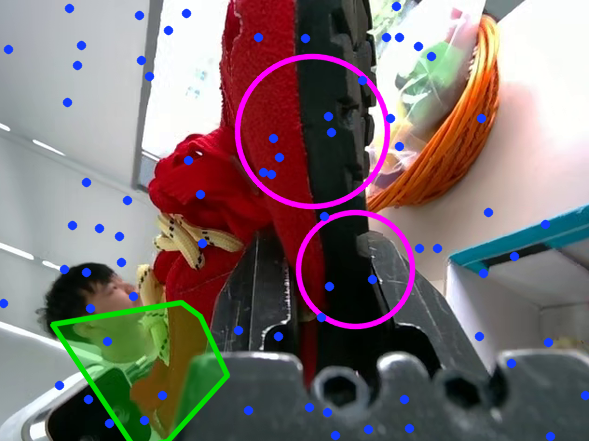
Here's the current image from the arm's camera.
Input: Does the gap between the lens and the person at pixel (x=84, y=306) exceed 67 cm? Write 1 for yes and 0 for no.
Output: 1
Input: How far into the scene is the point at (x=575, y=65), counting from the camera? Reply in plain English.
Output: The point at (x=575, y=65) has a depth from the camera of 35.1 cm.
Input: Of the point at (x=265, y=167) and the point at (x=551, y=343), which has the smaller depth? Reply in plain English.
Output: Weighing the point at (x=265, y=167) against the point at (x=551, y=343) for camera distance, the nearer is the point at (x=265, y=167).
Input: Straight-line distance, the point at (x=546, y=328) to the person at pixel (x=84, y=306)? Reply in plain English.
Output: The estimated distance from the person at pixel (x=84, y=306) to the point at (x=546, y=328) is 90.0 cm.
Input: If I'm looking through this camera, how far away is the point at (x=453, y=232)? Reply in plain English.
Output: The distance between the lens and the point at (x=453, y=232) is 41.1 cm.
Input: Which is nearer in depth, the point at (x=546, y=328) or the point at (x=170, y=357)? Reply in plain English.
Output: In the comparison between the point at (x=546, y=328) and the point at (x=170, y=357), the closer to the camera is the point at (x=170, y=357).
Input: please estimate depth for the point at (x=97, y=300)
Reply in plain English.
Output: The distance from the camera to the point at (x=97, y=300) is 85.5 cm.
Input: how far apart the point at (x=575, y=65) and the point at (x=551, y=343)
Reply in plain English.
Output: In the real scene, the point at (x=575, y=65) and the point at (x=551, y=343) are separated by 26.8 cm, point to point.
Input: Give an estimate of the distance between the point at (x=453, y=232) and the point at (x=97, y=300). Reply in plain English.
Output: A string stretched from the point at (x=453, y=232) to the point at (x=97, y=300) would measure 79.8 cm.
